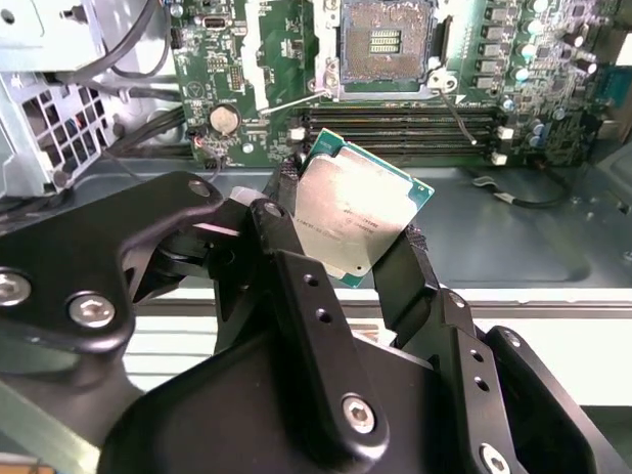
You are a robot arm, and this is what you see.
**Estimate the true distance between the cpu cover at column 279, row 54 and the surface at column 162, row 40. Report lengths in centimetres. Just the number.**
8.5

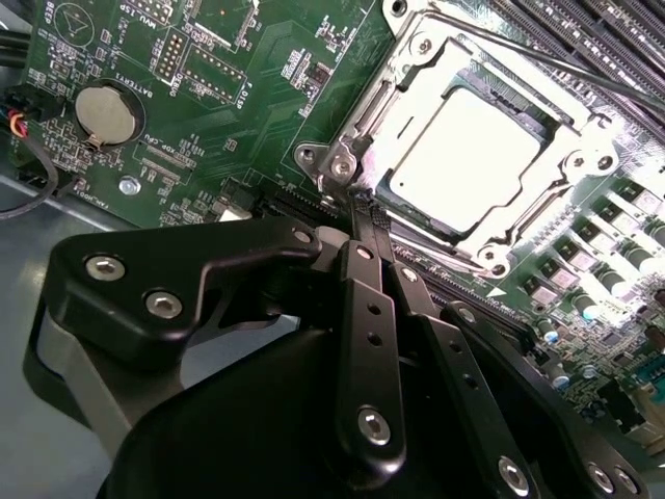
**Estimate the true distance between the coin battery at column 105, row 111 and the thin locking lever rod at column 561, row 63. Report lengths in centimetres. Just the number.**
15.2

